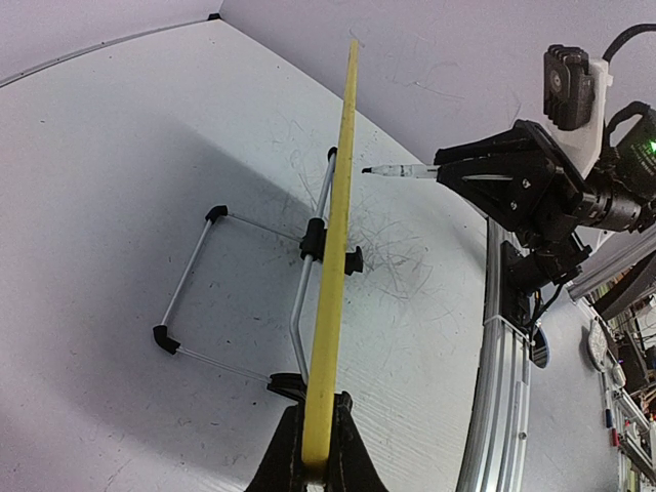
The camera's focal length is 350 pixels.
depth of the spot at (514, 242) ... 62.0 cm
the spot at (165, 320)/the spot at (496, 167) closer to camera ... the spot at (496, 167)
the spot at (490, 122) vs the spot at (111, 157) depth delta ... 27.1 cm
